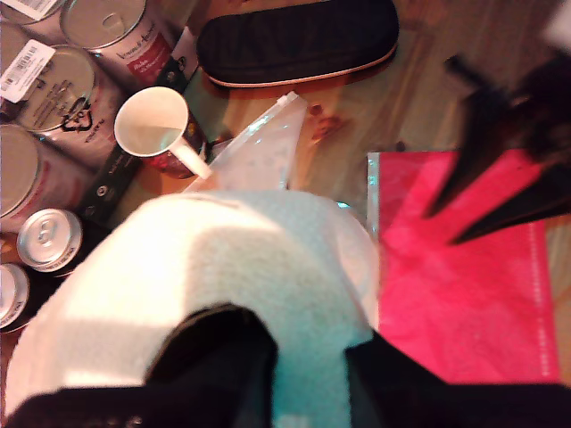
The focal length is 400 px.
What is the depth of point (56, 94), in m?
0.41
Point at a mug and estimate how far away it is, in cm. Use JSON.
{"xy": [157, 129], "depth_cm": 46.8}
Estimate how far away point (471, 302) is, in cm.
39.4
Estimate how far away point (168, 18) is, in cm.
48.8
